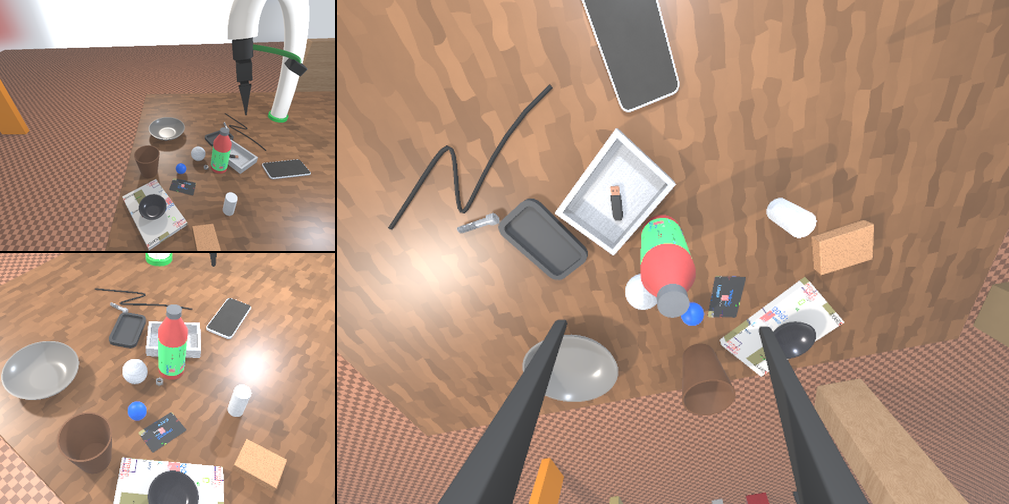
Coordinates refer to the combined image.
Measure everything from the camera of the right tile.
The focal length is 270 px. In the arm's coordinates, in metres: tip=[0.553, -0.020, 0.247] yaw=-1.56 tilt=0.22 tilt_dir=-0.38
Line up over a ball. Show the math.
Ball: pixel (639, 294)
Spot straight below the gripper: (650, 207)
Offset right in the image: about -0.018 m
Offset up in the image: about -0.122 m
Image right, in the arm's axes = (cos(yaw), sin(yaw)) = (cos(-1.56), sin(-1.56)) = (0.011, -1.000)
Image up, in the arm's axes = (-sin(yaw), cos(yaw)) = (1.000, 0.011)
Move = offset right * image right + offset up * image up = -0.018 * (0.011, -1.000) + (-0.122) * (1.000, 0.011) = (-0.122, 0.017) m
Goal = tip + move = (0.553, -0.020) + (-0.122, 0.017) = (0.431, -0.003) m
Distance to move = sqrt((-0.122)^2 + 0.017^2) = 0.123 m
Already lined up (within 0.02 m)? 0.123 >= 0.02, so no
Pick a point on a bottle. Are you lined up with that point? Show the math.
Bottle: pixel (667, 264)
Spot straight below the gripper: (650, 207)
Offset right in the image: about 0.013 m
Offset up in the image: about -0.027 m
Image right, in the arm's axes = (cos(yaw), sin(yaw)) = (cos(-1.56), sin(-1.56)) = (0.011, -1.000)
Image up, in the arm's axes = (-sin(yaw), cos(yaw)) = (1.000, 0.011)
Move = offset right * image right + offset up * image up = 0.013 * (0.011, -1.000) + (-0.027) * (1.000, 0.011) = (-0.027, -0.013) m
Goal = tip + move = (0.553, -0.020) + (-0.027, -0.013) = (0.526, -0.033) m
Distance to move = sqrt((-0.027)^2 + (-0.013)^2) = 0.030 m
Lined up (within 0.02 m)? 0.030 >= 0.02, so no
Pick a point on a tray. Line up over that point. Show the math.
Tray: pixel (632, 193)
Spot straight below the gripper: (650, 207)
Offset right in the image: about -0.026 m
Offset up in the image: about 0.013 m
Image right, in the arm's axes = (cos(yaw), sin(yaw)) = (cos(-1.56), sin(-1.56)) = (0.011, -1.000)
Image up, in the arm's axes = (-sin(yaw), cos(yaw)) = (1.000, 0.011)
Move = offset right * image right + offset up * image up = -0.026 * (0.011, -1.000) + 0.013 * (1.000, 0.011) = (0.013, 0.026) m
Goal = tip + move = (0.553, -0.020) + (0.013, 0.026) = (0.566, 0.006) m
Distance to move = sqrt(0.013^2 + 0.026^2) = 0.029 m
Already lined up (within 0.02 m)? 0.029 >= 0.02, so no
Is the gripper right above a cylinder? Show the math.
Cylinder: pixel (791, 217)
Spot straight below the gripper: (650, 207)
Offset right in the image: about 0.176 m
Offset up in the image: about -0.001 m
Image right, in the arm's axes = (cos(yaw), sin(yaw)) = (cos(-1.56), sin(-1.56)) = (0.011, -1.000)
Image up, in the arm's axes = (-sin(yaw), cos(yaw)) = (1.000, 0.011)
Move = offset right * image right + offset up * image up = 0.176 * (0.011, -1.000) + (-0.001) * (1.000, 0.011) = (0.001, -0.176) m
Goal = tip + move = (0.553, -0.020) + (0.001, -0.176) = (0.554, -0.196) m
Distance to move = sqrt(0.001^2 + (-0.176)^2) = 0.176 m
Lined up (within 0.02 m)? 0.176 >= 0.02, so no
